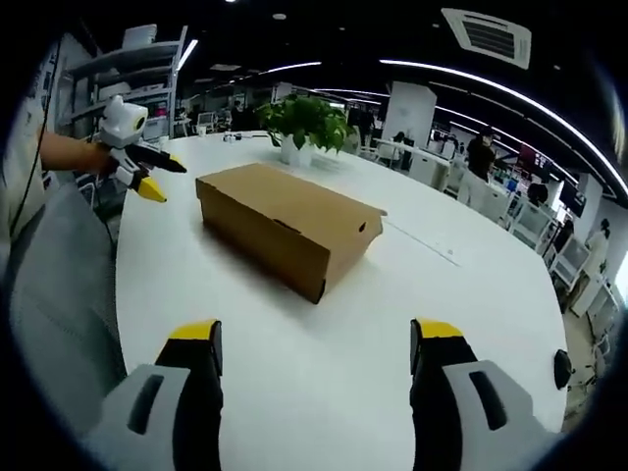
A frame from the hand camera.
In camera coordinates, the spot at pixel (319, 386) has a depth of 17 centimeters.
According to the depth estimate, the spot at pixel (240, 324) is 22 centimeters from the camera.
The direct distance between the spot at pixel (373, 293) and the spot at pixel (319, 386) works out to 16 centimeters.
